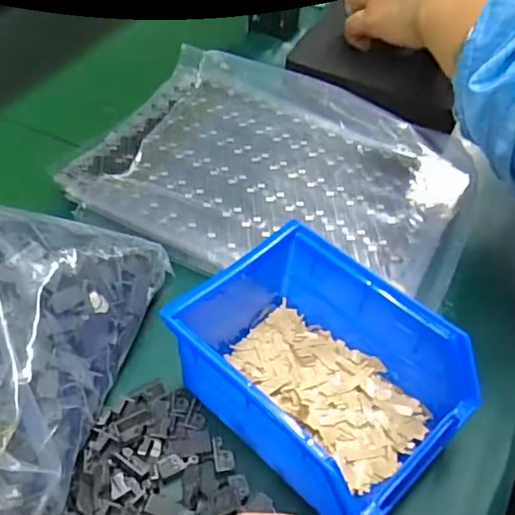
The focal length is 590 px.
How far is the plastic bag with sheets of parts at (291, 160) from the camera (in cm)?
46.1
